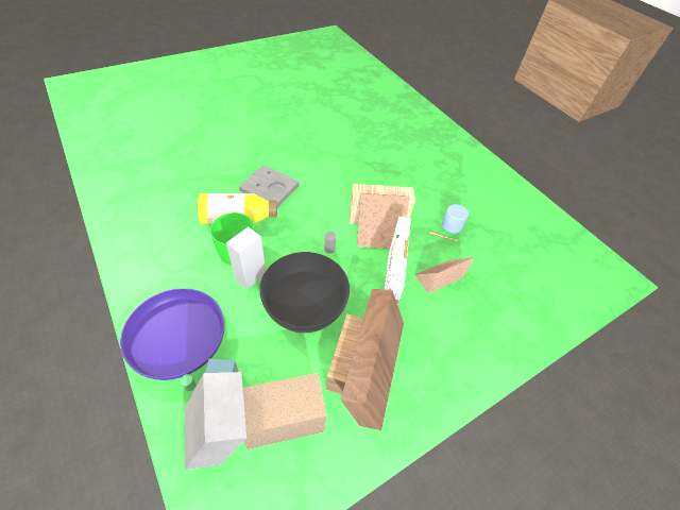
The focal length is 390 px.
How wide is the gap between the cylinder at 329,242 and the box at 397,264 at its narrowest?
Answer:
9 centimeters
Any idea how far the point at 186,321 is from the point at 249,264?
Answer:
12 centimeters
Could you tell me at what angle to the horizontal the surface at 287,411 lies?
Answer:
0 degrees
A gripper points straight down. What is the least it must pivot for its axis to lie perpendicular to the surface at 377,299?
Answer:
22 degrees
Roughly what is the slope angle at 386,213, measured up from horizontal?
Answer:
52 degrees
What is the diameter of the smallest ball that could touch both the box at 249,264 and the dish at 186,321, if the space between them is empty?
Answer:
5 centimeters
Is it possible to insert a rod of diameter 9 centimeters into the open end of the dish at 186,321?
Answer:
yep
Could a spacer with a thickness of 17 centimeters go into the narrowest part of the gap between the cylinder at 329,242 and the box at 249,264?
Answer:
nope
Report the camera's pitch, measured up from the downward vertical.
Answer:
38 degrees
